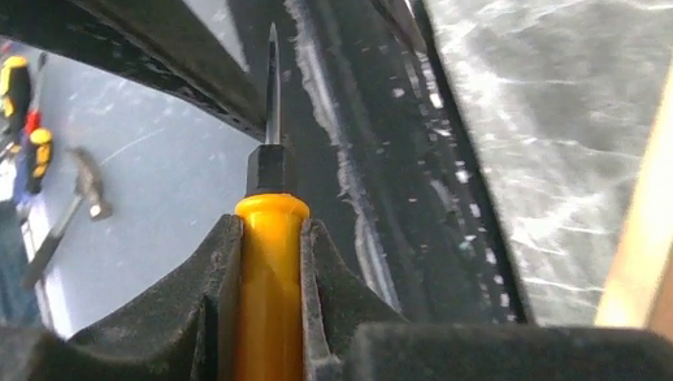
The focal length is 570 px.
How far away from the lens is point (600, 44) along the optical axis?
220 mm

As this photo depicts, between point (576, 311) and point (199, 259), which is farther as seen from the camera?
point (576, 311)

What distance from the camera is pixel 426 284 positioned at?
0.940 ft

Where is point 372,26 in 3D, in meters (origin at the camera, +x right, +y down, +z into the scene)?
(0.018, -0.084, 0.285)

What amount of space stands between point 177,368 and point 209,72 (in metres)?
0.10

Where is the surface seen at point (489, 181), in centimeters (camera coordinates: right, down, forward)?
(6.8, -0.5, 25.9)

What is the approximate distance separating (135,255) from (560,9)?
382 mm

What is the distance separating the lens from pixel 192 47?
0.15m

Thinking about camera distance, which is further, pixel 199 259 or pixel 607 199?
pixel 607 199

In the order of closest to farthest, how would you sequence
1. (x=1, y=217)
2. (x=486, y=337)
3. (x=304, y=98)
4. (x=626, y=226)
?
(x=486, y=337)
(x=626, y=226)
(x=304, y=98)
(x=1, y=217)

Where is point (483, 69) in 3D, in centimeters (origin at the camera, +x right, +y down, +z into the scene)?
(6.5, -5.4, 25.2)

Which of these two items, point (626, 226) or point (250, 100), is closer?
point (250, 100)

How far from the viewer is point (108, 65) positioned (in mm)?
129

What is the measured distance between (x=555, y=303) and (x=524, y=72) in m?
0.10

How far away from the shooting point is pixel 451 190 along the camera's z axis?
0.27m

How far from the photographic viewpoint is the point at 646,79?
0.697ft

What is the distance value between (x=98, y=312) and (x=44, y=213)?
0.13m

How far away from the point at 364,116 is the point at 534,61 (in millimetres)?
91

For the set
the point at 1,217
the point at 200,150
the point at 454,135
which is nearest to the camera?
the point at 454,135

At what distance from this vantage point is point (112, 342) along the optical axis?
0.07 m

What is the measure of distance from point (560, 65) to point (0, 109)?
60.9 cm

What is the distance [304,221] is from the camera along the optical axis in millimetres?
137

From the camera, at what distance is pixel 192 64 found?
0.466 feet
